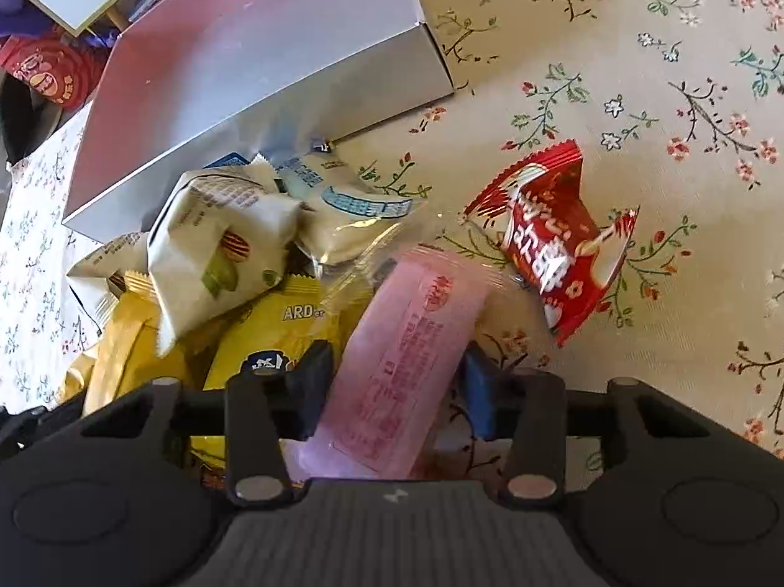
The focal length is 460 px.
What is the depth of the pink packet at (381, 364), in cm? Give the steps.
Physical span ≈ 3.0 cm
Opposite edges: (345, 348), (445, 392)
Span in pixels = √((445 - 345)² + (392 - 348)²) = 109 px
Depth = focal length × physical span / span in pixels = 460 × 3.0 / 109 = 12.7 cm
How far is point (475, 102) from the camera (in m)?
0.209
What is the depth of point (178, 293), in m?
0.161
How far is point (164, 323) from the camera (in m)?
0.162
